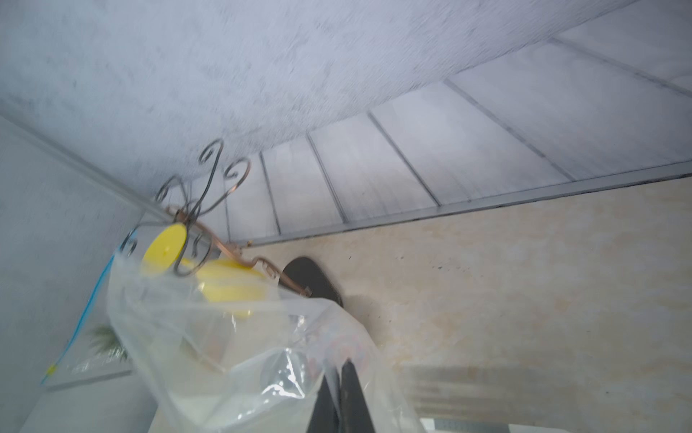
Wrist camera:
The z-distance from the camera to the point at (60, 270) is 20.7 inches.
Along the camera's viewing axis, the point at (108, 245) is 23.7 inches out.
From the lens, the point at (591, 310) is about 13.2 inches away.
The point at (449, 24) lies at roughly 12.5 inches from the camera.
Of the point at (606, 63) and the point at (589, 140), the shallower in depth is the point at (606, 63).
